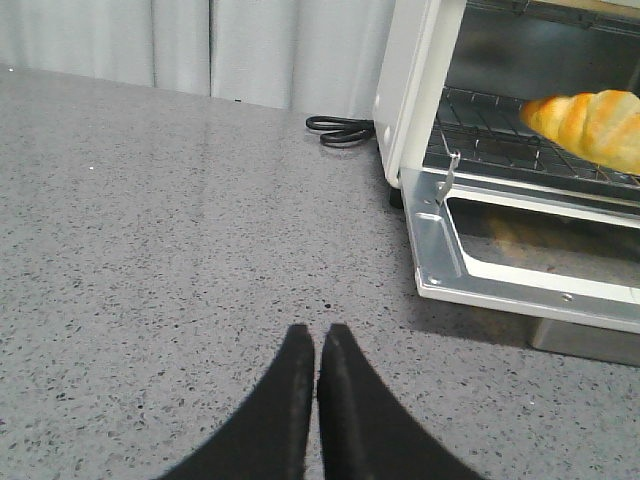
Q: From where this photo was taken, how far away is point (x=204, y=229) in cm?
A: Approximately 35.6 centimetres.
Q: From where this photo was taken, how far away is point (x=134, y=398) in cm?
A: Approximately 22.0 centimetres.
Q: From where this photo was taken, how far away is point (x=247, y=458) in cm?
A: Approximately 6.4 centimetres.
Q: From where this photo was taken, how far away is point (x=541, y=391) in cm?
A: Approximately 26.1 centimetres.
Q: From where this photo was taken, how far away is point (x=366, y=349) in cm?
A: Approximately 27.0 centimetres.
